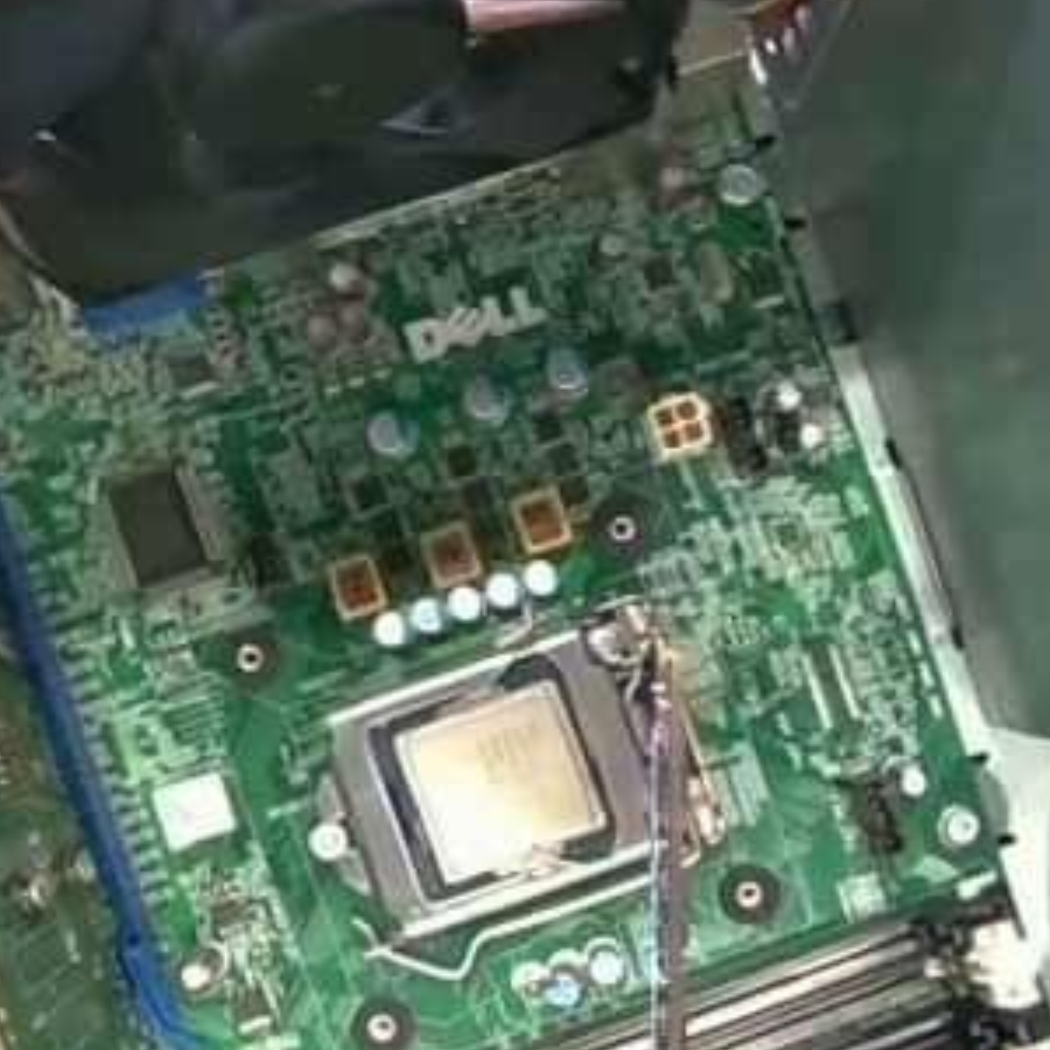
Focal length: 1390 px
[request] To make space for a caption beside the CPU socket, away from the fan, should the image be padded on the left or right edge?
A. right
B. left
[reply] A
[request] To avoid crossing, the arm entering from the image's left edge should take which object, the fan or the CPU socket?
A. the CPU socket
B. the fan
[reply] B
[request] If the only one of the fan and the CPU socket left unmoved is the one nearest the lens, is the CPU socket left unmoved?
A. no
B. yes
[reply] A
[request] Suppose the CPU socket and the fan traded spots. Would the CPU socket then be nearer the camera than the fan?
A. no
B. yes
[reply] B
